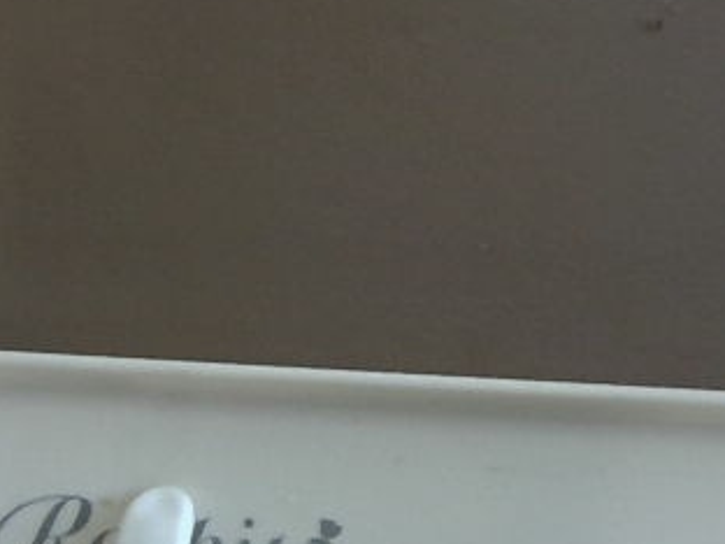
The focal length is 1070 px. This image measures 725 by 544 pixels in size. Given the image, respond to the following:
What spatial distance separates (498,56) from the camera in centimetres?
25.5

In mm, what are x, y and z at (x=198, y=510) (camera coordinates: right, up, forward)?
(-39, -57, 261)

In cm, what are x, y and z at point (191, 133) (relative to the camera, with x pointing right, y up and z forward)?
(-4.2, 3.4, 26.3)

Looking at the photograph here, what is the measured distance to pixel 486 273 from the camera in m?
0.26

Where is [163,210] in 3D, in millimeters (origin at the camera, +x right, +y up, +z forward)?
(-49, 15, 264)

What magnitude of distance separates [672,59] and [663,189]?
3.1 cm

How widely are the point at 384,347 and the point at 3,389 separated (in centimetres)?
9.2

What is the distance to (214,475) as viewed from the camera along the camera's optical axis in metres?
0.26

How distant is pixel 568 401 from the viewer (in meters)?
0.25

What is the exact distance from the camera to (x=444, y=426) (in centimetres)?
25.4

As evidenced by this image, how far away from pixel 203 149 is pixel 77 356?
2.27 inches

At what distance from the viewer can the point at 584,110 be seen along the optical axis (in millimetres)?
252

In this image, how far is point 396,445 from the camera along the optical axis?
0.26 metres

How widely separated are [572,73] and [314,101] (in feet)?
0.20

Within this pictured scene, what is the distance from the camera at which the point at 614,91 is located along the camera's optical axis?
25.2 centimetres

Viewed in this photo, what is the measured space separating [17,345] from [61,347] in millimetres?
11

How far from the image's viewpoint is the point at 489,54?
25.5 cm

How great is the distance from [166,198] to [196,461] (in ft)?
0.21
